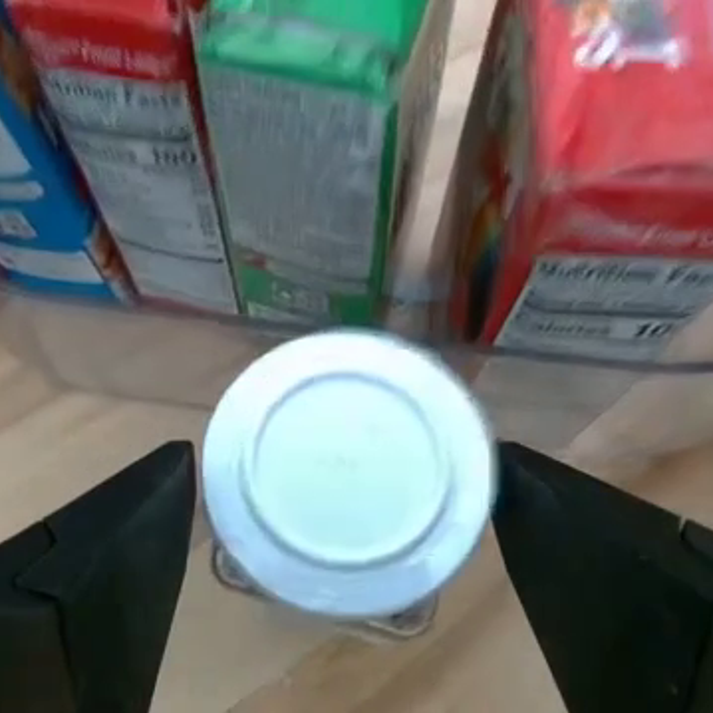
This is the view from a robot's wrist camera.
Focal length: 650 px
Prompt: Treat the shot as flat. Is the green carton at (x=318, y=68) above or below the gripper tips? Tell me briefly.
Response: The green carton at (x=318, y=68) appears above the gripper tips in the shot.

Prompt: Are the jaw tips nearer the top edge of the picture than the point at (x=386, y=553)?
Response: Yes.

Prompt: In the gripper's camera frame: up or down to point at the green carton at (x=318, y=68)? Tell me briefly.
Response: Up, in its own frame.

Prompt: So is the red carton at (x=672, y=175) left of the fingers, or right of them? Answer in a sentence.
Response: The answer is right.

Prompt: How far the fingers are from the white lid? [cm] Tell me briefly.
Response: approx 1.3 centimetres

